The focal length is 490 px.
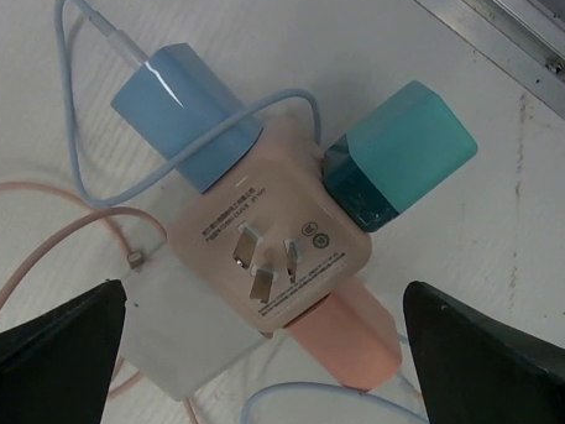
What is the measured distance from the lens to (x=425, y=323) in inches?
5.18

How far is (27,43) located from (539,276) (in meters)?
0.267

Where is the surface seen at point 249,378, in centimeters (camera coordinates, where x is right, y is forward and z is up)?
(-1.7, 24.3, -8.5)

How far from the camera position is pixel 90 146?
0.699 ft

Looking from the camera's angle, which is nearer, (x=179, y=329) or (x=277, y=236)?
(x=277, y=236)

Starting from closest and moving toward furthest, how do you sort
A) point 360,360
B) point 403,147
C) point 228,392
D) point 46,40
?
point 403,147 → point 360,360 → point 46,40 → point 228,392

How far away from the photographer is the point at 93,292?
5.18 inches

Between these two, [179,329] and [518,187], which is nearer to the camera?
[179,329]

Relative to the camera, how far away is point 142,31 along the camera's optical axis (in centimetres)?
20.8

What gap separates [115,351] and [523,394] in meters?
0.108

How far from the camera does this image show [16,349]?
9.0 cm

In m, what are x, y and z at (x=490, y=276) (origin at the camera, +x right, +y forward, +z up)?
(0.106, 0.250, -0.033)

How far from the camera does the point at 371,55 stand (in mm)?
223

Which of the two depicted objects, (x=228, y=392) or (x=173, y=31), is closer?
(x=173, y=31)

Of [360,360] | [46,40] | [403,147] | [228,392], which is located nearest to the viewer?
[403,147]

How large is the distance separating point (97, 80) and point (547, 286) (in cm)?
24.3

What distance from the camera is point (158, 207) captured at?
0.221 meters

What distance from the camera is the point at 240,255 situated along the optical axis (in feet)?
0.535

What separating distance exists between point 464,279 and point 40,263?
0.678 feet

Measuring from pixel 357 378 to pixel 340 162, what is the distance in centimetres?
8.3

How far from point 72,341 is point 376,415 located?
194 mm

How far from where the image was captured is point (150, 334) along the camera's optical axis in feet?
0.636

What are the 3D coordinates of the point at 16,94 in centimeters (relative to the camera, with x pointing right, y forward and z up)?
(-11.4, 20.7, 5.0)
